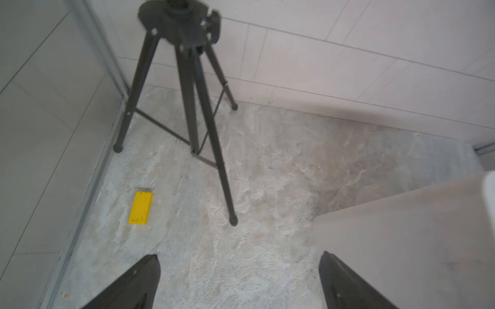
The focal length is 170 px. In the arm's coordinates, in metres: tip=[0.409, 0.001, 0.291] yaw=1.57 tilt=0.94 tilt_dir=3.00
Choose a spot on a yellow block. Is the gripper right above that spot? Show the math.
Yellow block: pixel (141, 208)
Spot straight below the gripper: (214, 255)
Offset right in the picture ≈ -0.150 m
Offset up in the picture ≈ 0.080 m
Picture right, in the arm's axes = (cos(yaw), sin(yaw)) = (cos(1.57), sin(1.57)) = (0.001, 1.000)
Picture up, in the arm's axes = (-sin(yaw), cos(yaw)) = (-1.000, 0.001)
Move = offset right * picture right + offset up * picture up = -0.150 * (0.001, 1.000) + 0.080 * (-1.000, 0.001) = (-0.080, -0.150) m
New position = tip + move = (0.409, 0.001) + (-0.080, -0.150) = (0.329, -0.149) m
Distance to move = sqrt((-0.080)^2 + (-0.150)^2) = 0.170 m
Lined up (within 0.02 m)? 0.170 >= 0.02, so no
